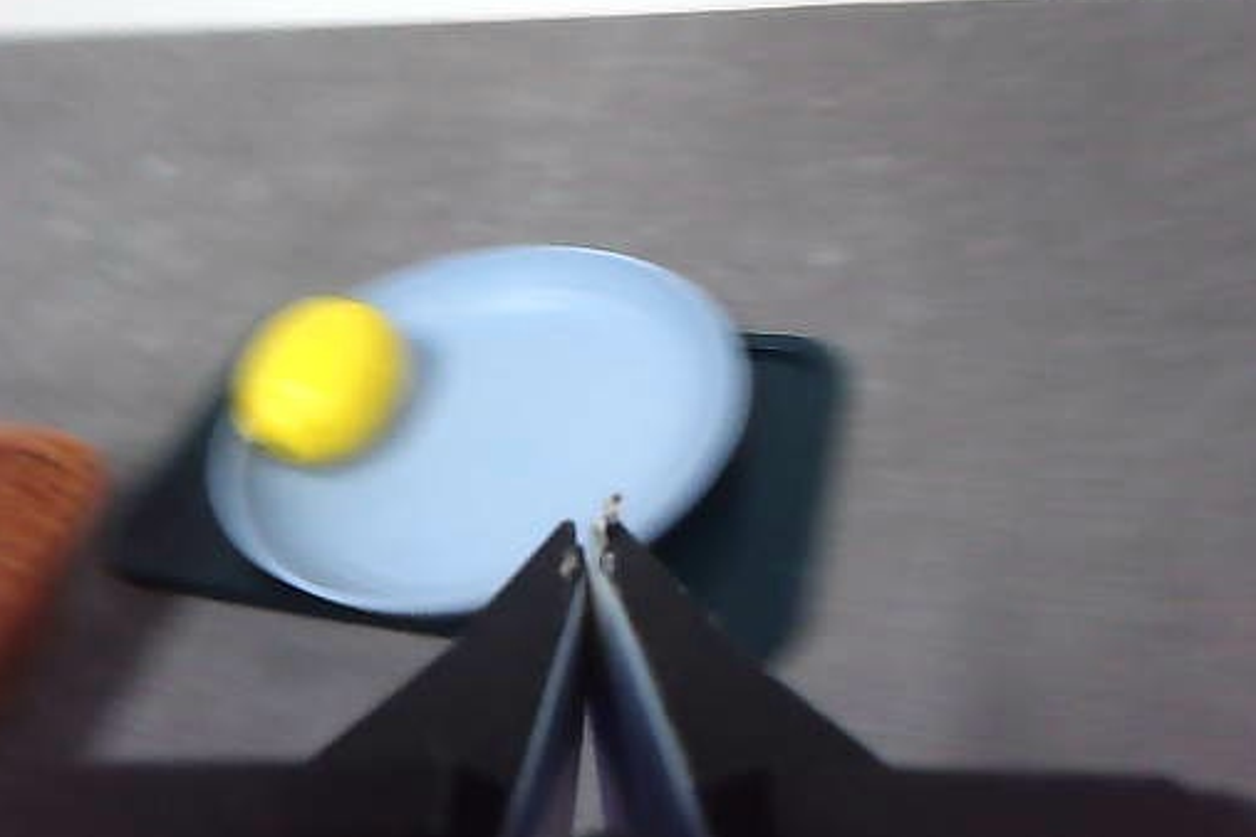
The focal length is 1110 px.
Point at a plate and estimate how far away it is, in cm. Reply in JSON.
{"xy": [583, 377], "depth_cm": 46.4}
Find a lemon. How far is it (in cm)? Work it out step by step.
Location: (325, 370)
Endpoints: (282, 455), (358, 303)
Size in pixels = √((358 - 282)² + (455 - 303)²) = 170 px
True size ≈ 6.8 cm
Depth = focal length × true size / size in pixels = 1110 × 6.8 / 170 = 44.4 cm
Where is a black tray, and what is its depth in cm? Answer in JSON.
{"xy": [744, 548], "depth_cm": 39.3}
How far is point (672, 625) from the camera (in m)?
0.101
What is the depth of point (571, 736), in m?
0.107
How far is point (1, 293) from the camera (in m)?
0.598
